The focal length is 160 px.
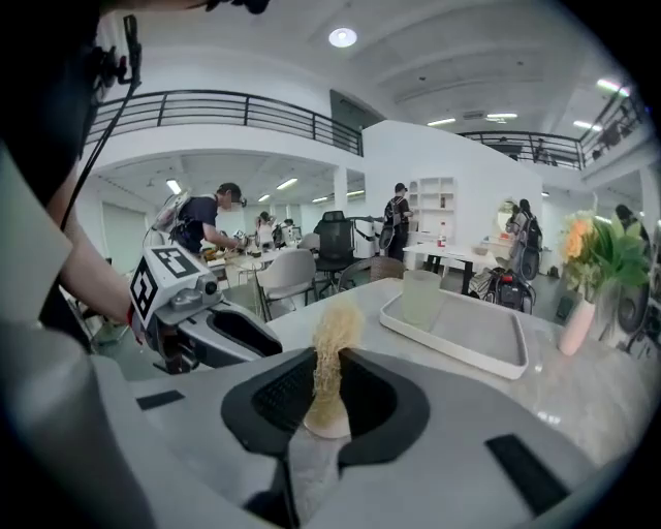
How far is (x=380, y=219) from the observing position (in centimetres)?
312.3

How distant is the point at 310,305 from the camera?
17.11 inches

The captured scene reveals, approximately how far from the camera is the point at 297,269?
3.463ft

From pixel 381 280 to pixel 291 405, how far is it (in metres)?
0.570

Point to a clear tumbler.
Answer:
(421, 298)

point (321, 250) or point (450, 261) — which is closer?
point (321, 250)

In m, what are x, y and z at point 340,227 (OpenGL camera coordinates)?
(0.134, 0.589, -2.150)

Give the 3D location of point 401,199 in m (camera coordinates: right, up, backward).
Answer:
(1.256, 1.243, -2.507)

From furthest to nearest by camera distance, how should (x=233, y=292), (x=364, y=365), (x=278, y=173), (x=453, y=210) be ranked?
(x=278, y=173)
(x=453, y=210)
(x=233, y=292)
(x=364, y=365)

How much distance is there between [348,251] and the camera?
2208 millimetres

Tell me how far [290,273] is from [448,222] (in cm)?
304.7

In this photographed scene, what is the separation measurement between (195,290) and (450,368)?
1.303 feet

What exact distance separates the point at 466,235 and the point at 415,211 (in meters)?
1.086

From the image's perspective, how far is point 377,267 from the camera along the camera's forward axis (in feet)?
3.993

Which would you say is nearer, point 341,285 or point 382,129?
point 341,285

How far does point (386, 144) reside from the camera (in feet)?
9.314

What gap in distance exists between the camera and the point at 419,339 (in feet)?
0.874

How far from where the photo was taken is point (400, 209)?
2.529 metres
